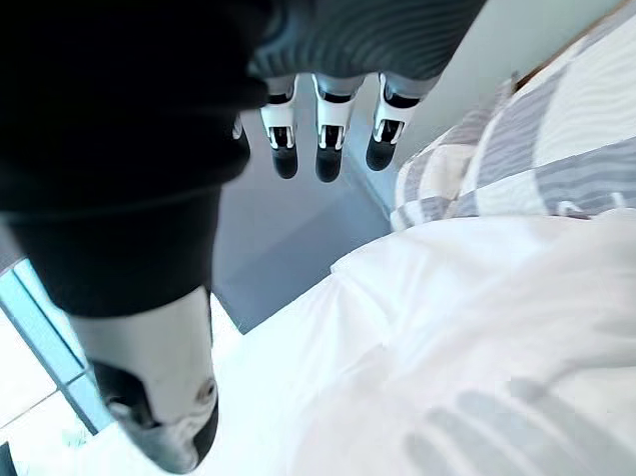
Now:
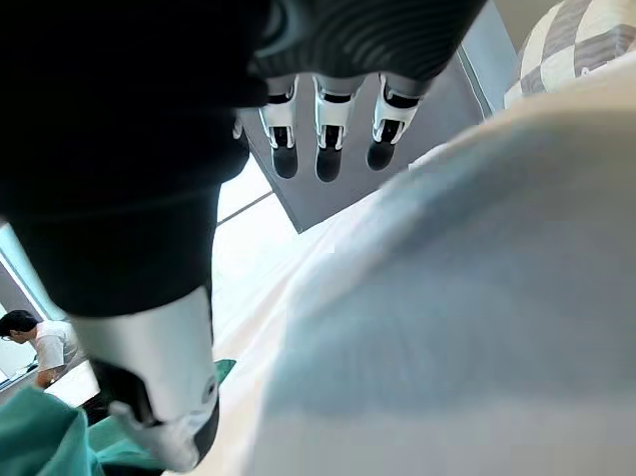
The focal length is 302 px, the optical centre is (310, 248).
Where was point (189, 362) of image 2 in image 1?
on the gripper
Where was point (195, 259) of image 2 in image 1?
on the gripper
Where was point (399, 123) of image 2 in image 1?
on the gripper
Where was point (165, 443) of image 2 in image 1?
on the gripper
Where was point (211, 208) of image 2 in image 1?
on the gripper
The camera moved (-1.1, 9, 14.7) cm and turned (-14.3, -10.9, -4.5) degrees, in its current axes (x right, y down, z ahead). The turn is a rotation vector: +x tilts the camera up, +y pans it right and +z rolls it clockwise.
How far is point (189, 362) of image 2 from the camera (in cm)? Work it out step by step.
Match in image 1: it moves with the camera, so can't triangulate
Depth ≈ 7.0 cm
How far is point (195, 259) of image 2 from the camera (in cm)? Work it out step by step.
Match in image 1: it moves with the camera, so can't triangulate
Depth ≈ 6.2 cm
